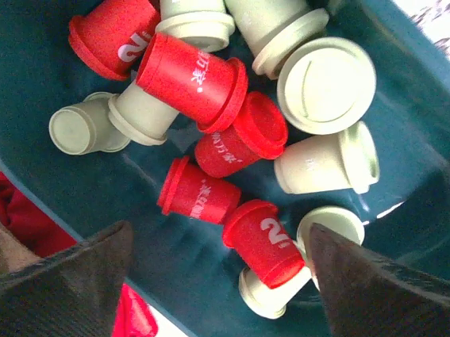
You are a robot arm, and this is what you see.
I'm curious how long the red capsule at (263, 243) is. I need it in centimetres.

around 4.7 cm

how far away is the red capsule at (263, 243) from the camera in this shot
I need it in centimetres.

around 16.3 cm

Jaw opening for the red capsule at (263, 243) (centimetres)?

around 2.9 cm

